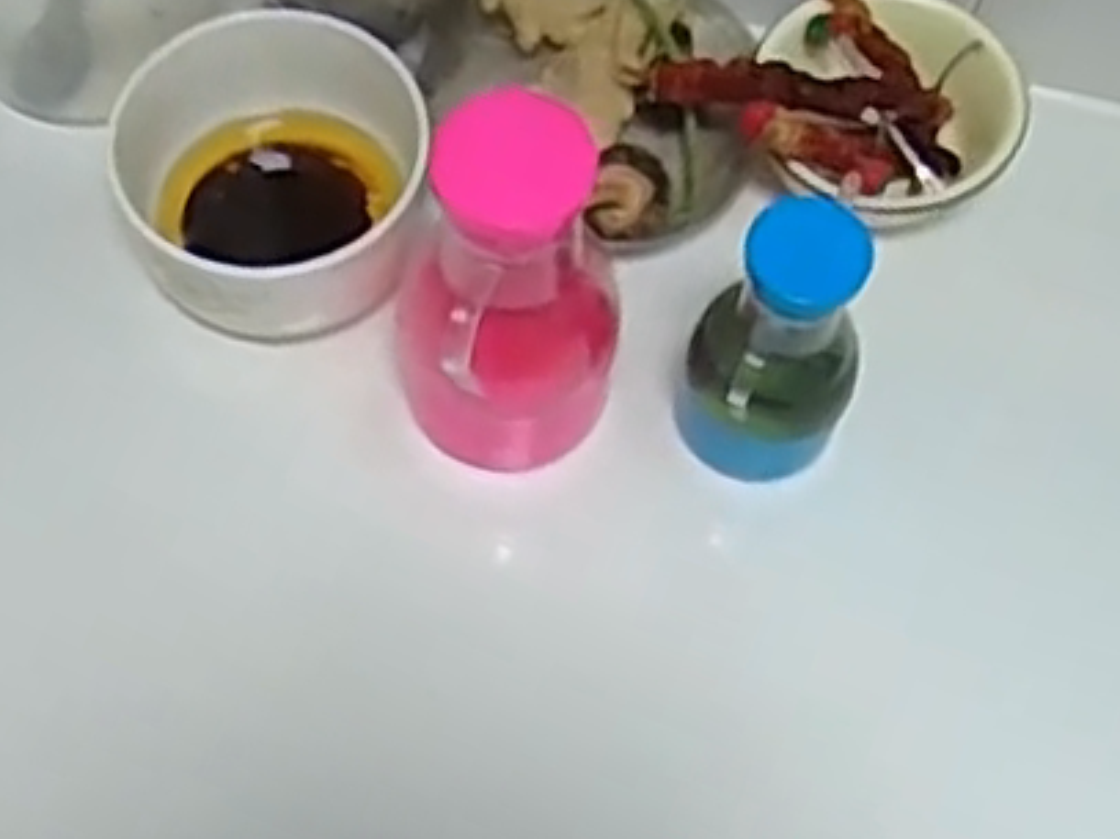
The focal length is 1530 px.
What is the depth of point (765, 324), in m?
0.538
